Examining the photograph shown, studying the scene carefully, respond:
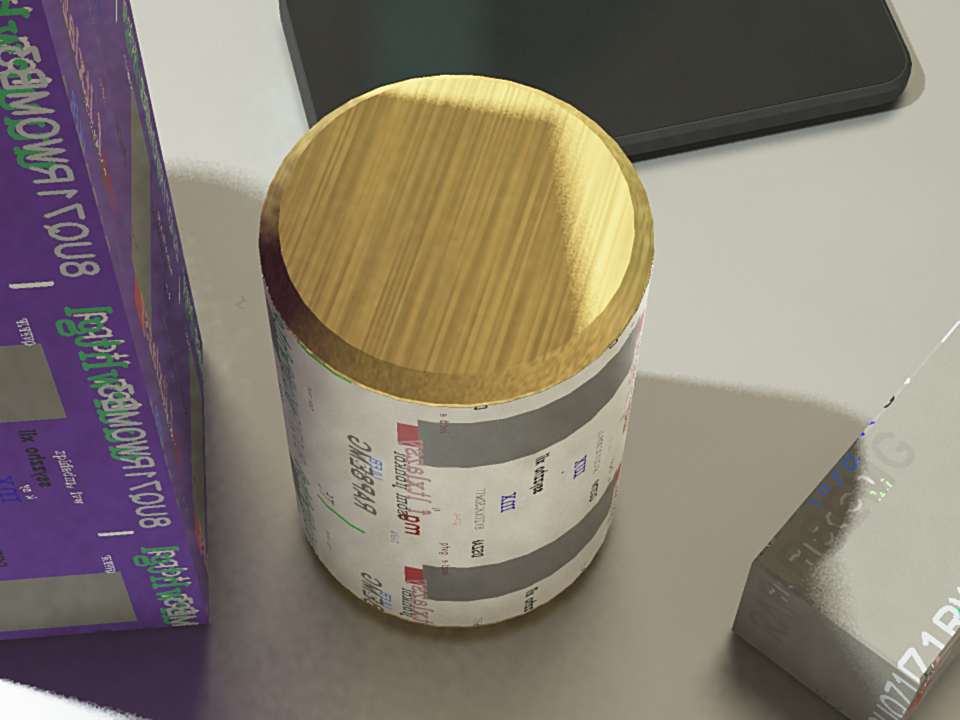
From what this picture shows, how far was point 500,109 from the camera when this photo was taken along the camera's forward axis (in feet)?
1.27

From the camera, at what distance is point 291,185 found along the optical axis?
1.235 feet

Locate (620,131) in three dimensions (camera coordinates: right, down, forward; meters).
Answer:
(0.036, -0.058, 0.510)

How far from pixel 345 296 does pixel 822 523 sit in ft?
0.40

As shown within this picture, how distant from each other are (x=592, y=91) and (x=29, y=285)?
0.734 feet

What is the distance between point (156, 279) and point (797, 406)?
16.7 cm

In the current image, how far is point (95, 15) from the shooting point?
0.32 metres

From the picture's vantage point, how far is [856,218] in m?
0.51

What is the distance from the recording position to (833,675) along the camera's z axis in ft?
1.41

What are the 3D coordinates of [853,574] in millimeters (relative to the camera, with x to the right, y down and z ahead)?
(77, 44, 417)

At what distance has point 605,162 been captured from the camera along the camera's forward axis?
380 mm

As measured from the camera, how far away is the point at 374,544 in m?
0.42

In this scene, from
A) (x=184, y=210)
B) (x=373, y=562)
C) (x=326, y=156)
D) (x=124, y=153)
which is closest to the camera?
(x=124, y=153)

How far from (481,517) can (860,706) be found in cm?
9.8

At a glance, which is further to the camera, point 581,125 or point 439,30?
point 439,30

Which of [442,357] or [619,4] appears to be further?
[619,4]

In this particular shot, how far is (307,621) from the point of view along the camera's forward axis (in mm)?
451
